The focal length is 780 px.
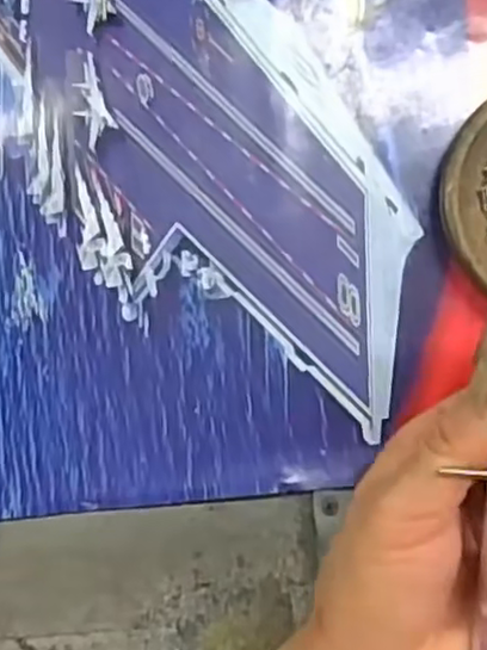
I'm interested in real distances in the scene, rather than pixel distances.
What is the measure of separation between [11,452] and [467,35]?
0.925ft

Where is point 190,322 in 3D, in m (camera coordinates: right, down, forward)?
(-0.024, -0.002, 0.355)

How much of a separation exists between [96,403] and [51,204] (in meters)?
0.093

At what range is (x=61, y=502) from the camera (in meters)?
0.356

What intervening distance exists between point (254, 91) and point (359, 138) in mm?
53

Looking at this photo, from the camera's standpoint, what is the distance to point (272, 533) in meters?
0.355

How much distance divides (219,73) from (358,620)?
231 millimetres

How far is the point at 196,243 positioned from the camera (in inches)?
13.97

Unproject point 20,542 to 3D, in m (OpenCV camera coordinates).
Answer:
(-0.099, 0.095, 0.358)

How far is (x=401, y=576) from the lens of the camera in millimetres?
256

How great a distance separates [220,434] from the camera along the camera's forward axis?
13.91 inches

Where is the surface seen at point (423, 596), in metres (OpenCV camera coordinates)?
(0.056, 0.084, 0.257)

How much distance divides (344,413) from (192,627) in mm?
113

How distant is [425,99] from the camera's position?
13.74 inches

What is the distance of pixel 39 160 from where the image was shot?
35.5 cm

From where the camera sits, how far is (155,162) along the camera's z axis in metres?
0.354

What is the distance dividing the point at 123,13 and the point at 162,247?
0.112 m

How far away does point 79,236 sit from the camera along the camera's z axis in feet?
1.169
